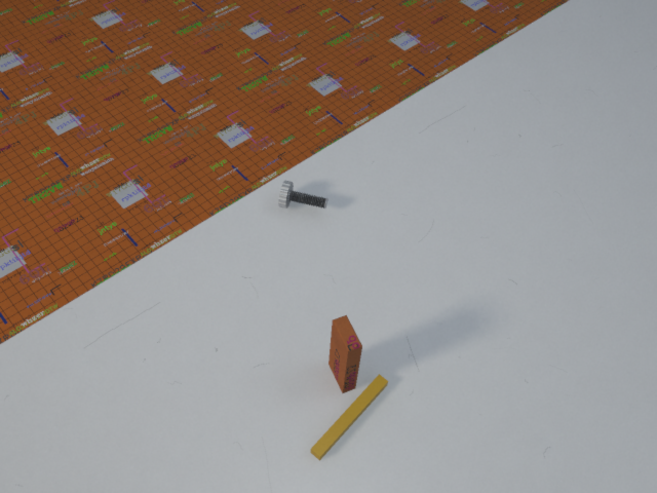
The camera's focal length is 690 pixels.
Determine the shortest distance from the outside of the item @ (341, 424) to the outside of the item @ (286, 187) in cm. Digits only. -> 16.0
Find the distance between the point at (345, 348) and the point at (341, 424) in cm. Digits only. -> 6.4
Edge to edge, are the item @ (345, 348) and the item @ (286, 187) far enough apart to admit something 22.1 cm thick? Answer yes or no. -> No
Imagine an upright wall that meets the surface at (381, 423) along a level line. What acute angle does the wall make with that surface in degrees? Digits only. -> 90
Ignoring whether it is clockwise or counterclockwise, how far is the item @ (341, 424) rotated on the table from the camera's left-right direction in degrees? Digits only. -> 49
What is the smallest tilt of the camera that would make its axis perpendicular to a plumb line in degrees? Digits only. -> 54
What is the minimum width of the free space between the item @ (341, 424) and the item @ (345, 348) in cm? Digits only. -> 0.7
